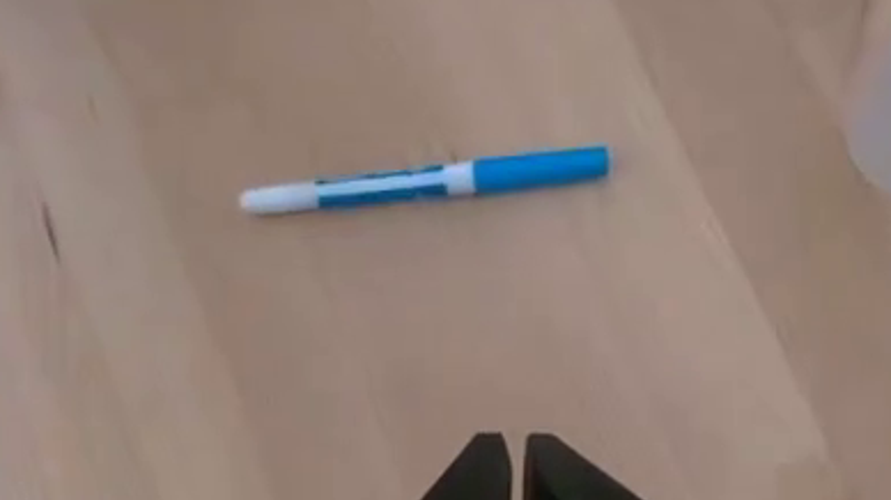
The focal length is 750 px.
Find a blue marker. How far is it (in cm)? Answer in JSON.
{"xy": [501, 175], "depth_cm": 26.6}
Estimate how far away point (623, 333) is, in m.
0.262
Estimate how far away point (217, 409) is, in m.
0.288
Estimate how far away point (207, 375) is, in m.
0.290
